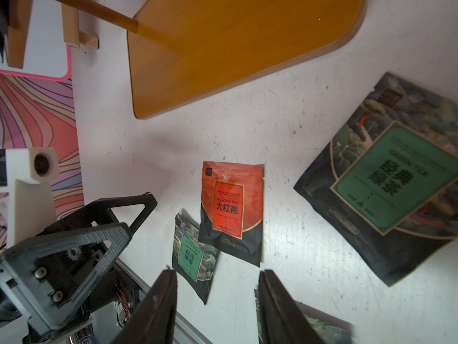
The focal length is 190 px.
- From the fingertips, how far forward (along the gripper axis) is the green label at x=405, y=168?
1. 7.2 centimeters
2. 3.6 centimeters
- 2
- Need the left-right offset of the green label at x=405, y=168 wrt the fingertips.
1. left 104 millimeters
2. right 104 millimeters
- 2
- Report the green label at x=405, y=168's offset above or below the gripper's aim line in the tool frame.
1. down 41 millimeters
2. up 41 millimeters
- 2
